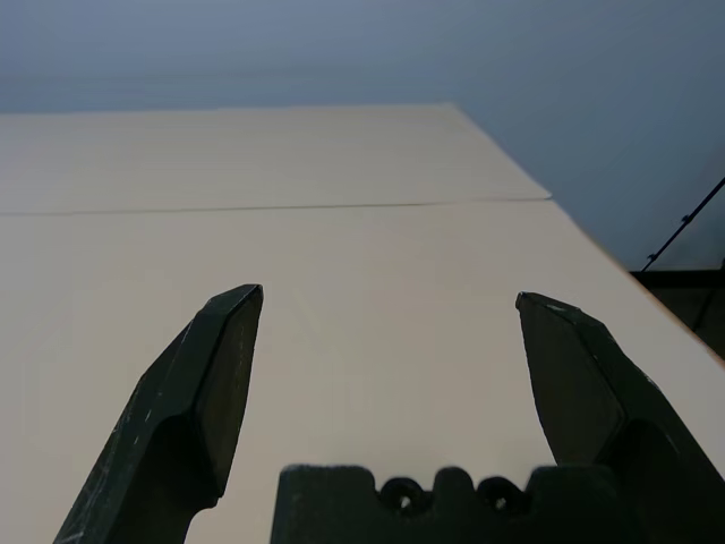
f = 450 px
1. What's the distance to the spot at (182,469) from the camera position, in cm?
7.6 cm.
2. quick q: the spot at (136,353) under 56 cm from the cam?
Yes.
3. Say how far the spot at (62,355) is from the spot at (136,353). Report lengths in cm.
5.0 cm.
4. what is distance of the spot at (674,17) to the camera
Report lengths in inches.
33.1 in.
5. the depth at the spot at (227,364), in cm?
9.0 cm.
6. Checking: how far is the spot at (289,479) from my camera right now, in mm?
60 mm.
